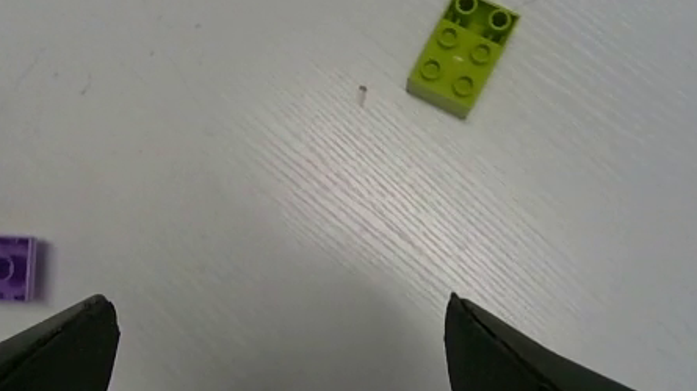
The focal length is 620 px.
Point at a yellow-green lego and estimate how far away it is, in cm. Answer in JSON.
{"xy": [459, 55], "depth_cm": 27.0}
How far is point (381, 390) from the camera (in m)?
0.287
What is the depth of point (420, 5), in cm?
29.2
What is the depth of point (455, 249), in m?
0.285
